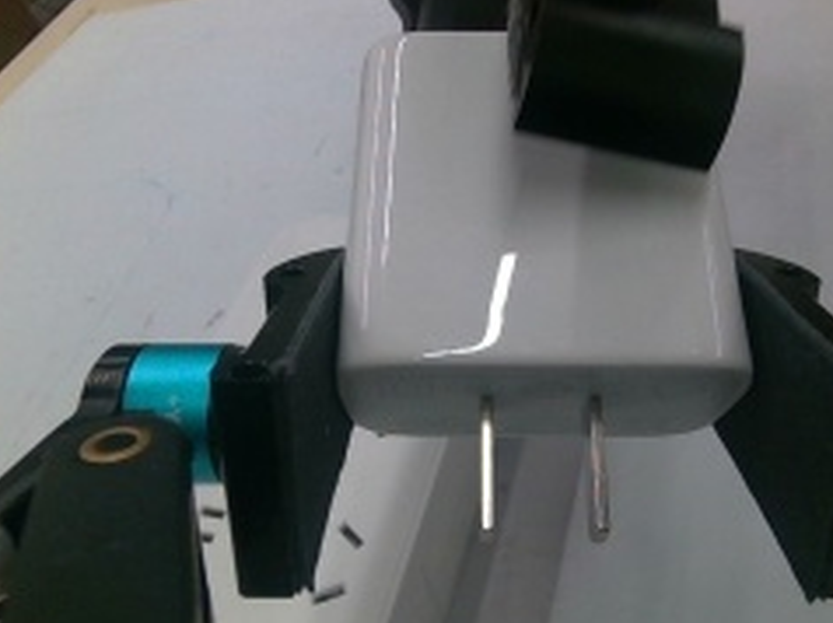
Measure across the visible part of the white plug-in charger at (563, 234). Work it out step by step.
Actual span ≈ 4.7 cm
Endpoints: (351, 234), (726, 234)
Span in the image = 726 − 351 = 375 px
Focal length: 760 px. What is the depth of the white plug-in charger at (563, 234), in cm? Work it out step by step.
Depth = focal length × actual span / span in the image = 760 × 4.7 / 375 = 9.5 cm
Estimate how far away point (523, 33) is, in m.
0.097
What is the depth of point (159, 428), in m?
0.073
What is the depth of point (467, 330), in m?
0.088
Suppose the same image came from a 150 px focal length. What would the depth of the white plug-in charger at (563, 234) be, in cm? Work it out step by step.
Depth = focal length × actual span / span in the image = 150 × 4.7 / 375 = 1.9 cm
